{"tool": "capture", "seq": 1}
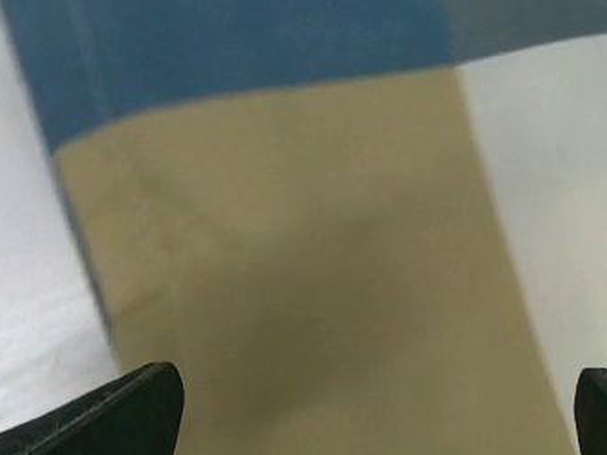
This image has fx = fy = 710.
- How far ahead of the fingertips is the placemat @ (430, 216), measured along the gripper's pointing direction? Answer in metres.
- I'd say 0.103 meters.
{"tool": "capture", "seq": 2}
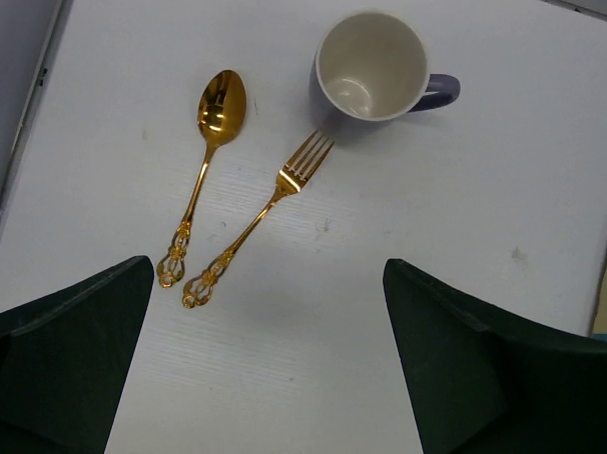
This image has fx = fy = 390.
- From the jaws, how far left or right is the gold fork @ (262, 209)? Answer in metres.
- About 0.015 meters to the left.
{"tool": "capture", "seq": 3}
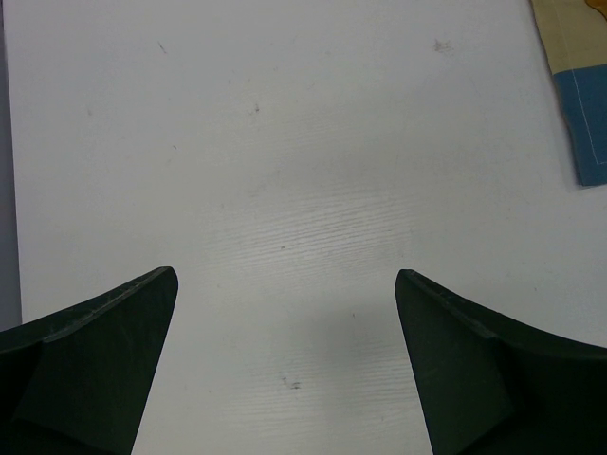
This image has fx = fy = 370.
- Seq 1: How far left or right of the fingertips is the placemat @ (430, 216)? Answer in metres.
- Should be 0.014 meters to the right.
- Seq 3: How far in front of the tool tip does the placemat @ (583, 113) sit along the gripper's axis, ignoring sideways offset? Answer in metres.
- Roughly 0.212 meters.
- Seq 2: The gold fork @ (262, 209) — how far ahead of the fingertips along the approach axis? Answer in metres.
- 0.160 meters.
